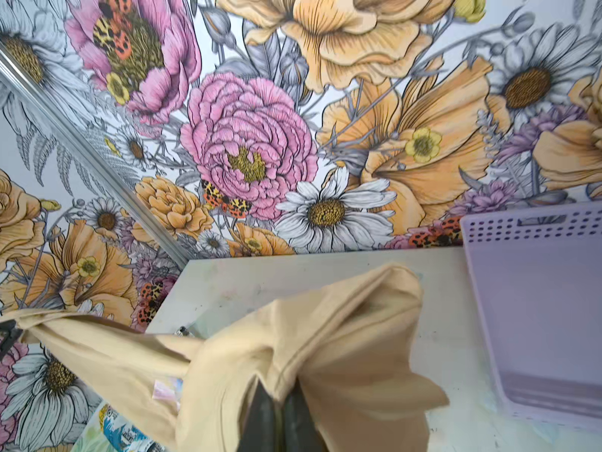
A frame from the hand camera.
Work out how far the surface at (401, 147) is from the camera's viewpoint. [meters] Round it.
0.51 metres
does the surface at (228, 236) sit further than 0.37 metres away from the lens
yes
How far is the surface at (500, 17) from where the picture was taken (meters)? Round it.
0.37 metres
The surface at (283, 110) is how far from the camera (meters)? Round it.
0.52 metres
